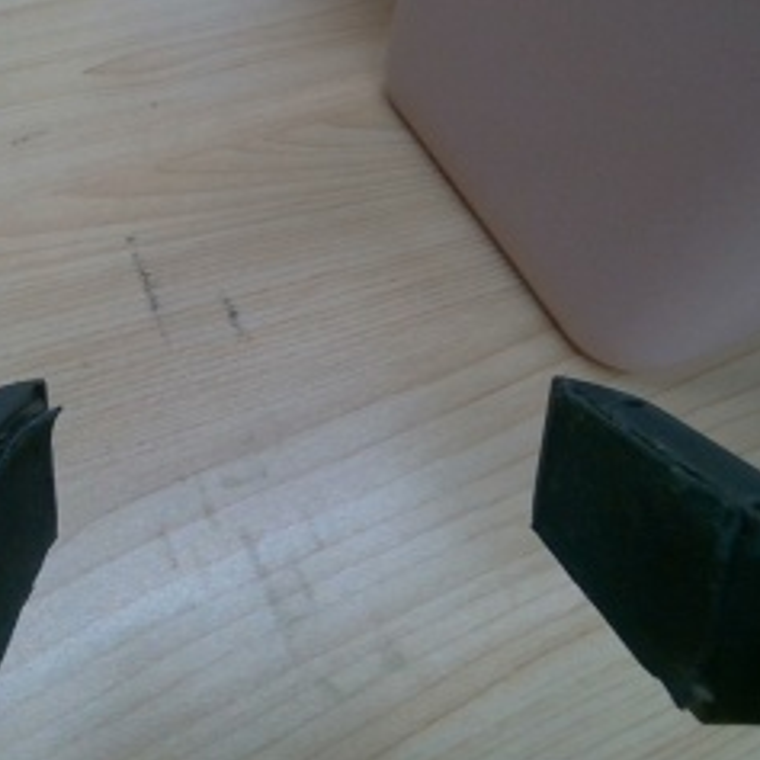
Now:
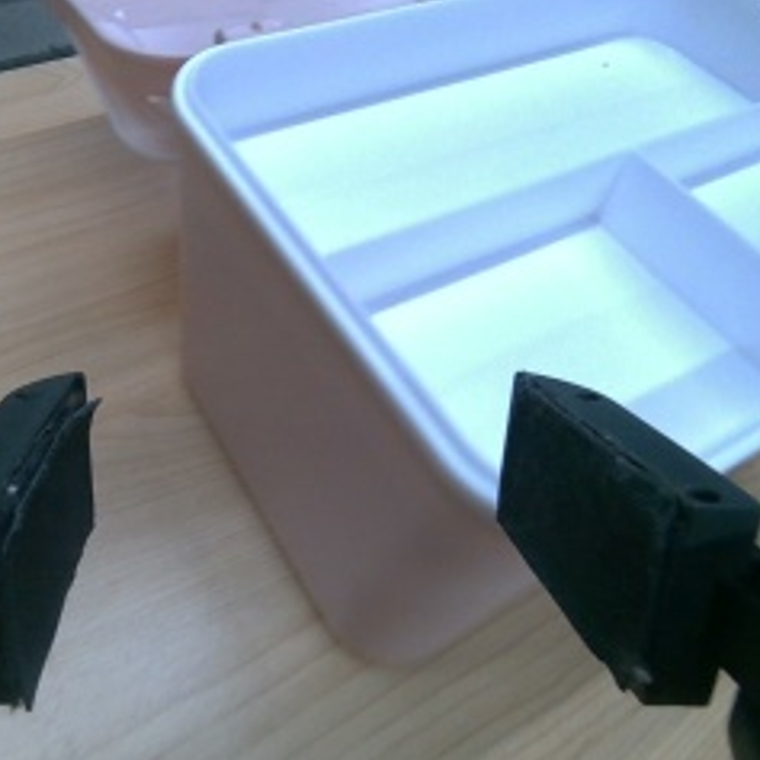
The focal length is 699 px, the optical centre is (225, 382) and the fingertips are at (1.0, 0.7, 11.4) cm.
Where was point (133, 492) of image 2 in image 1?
[329, 195]
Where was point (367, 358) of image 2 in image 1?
out of view
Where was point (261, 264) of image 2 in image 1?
out of view
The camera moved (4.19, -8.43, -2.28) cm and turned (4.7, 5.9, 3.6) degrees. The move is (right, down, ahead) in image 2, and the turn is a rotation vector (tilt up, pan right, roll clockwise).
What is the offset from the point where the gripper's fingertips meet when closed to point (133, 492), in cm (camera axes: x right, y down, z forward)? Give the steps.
Same point in image 1: (329, 195)
Lens distortion: small
Without the rotation = (329, 195) rotated by (-4.7, -5.9, -3.6) degrees = (245, 253)
Parallax in y = 253 - 492 = -239 px
Pixels from centre = 253 - 382 = -129 px
Depth = (focal length * move down - pixels from centre * move ahead) / parallax = (699 * (-8.43) - (-129) * (-2.28)) / (-239) = (-5892.57 - 294.12) / (-239) = -6186.69 / (-239) = 25.9 cm
Right of the camera = (x - centre x) * depth / focal length = (133 - 225) * 25.9 / 699 = -3.4 cm
Down from the camera = (y - centre y) * depth / focal length = (492 - 382) * 25.9 / 699 = 4.1 cm
Offset = (right, down, depth) - fingertips = (-3.4, 4.1, 25.9) - (1.0, 0.7, 11.4) = (-4.4, 3.4, 14.5) cm
If I closed now, would that point be between the fingertips? no
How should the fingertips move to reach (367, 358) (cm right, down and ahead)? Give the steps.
Same point in image 1: out of view, so can't triangulate
Depth ~ 14.0 cm
Right of the camera = (x - centre x) * depth / focal length = (367 - 225) * 14.0 / 699 = 2.8 cm
Down from the camera = (y - centre y) * depth / focal length = (358 - 382) * 14.0 / 699 = -0.5 cm
Offset = (right, down, depth) - fingertips = (2.8, -0.5, 14.0) - (1.0, 0.7, 11.4) = (1.8, -1.2, 2.6) cm
If I closed now, would that point be between the fingertips? no
